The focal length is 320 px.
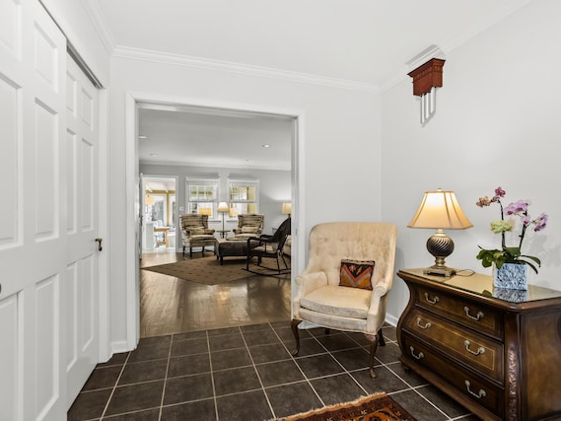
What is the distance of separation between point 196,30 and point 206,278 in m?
4.05

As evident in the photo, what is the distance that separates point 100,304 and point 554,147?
324cm

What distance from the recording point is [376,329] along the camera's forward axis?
7.38 ft

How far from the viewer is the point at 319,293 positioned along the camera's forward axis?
260 centimetres

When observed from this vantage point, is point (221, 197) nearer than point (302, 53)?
No

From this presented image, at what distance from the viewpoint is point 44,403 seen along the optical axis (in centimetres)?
151

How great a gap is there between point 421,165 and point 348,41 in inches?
48.7

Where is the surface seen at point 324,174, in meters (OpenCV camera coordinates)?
(0.46, -0.38, 3.23)

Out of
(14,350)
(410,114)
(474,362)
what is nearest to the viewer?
(14,350)

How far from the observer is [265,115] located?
10.2 ft

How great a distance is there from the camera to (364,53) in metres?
2.72

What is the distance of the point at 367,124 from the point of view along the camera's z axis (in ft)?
11.1

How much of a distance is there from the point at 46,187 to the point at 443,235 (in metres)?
2.39

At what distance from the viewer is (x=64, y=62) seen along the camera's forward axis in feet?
5.58

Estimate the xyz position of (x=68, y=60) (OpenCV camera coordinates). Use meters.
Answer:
(-1.24, -0.88, 1.90)

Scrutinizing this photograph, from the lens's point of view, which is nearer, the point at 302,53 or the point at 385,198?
the point at 302,53

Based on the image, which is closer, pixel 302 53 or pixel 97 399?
pixel 97 399

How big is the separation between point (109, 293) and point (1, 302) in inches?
58.2

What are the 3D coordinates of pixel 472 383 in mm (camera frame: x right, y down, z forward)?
(1060, 949, 1692)

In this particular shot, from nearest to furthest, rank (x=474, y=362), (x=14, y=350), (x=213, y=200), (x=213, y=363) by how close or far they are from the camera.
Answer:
(x=14, y=350) < (x=474, y=362) < (x=213, y=363) < (x=213, y=200)

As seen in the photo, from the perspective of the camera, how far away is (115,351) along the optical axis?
8.70 ft

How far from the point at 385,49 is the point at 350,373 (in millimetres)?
2609

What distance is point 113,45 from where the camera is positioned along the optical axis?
261 cm
